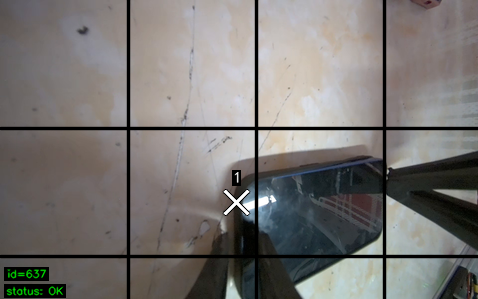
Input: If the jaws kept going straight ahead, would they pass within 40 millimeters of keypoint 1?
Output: yes
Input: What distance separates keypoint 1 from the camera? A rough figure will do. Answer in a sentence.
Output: From the lens, keypoint 1 is about 94 millimeters away.
